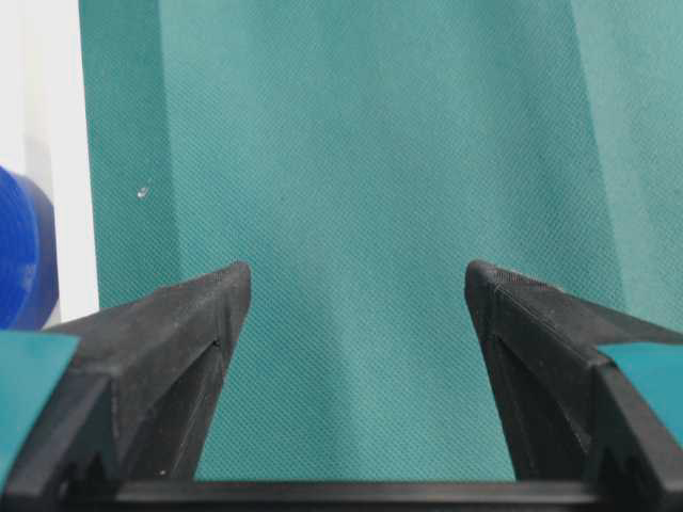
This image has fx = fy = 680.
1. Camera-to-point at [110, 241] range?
Looking through the camera, the point at [110, 241] is about 24 centimetres away.
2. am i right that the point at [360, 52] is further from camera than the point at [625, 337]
Yes.
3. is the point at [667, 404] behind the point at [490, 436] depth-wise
No.
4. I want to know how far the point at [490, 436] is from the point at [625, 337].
A straight line from the point at [490, 436] to the point at [625, 337] would be 13 centimetres long.
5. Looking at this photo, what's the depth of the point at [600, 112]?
In camera coordinates, the point at [600, 112] has a depth of 23 centimetres.
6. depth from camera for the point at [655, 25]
The distance from the camera to the point at [655, 25] is 23 centimetres.
